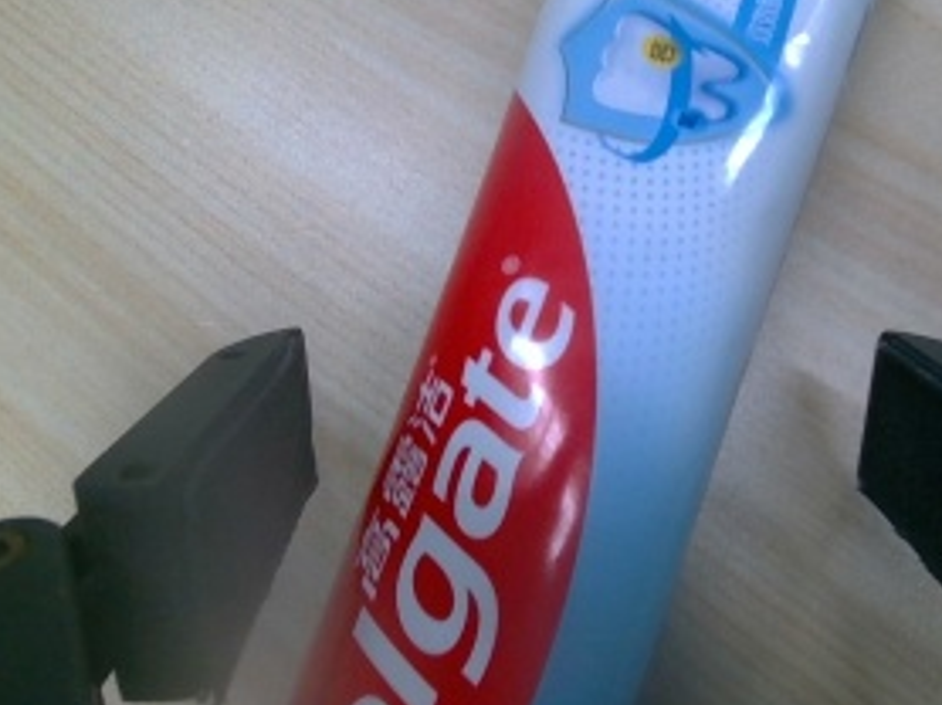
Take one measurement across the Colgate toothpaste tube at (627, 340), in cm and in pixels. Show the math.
Actual span ≈ 4.0 cm
Edges: (450, 277), (741, 381)
Apparent span = √((741 − 450)² + (381 − 277)²) = 309 px
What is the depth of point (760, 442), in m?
0.11
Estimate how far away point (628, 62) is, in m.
0.10
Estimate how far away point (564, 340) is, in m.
0.09
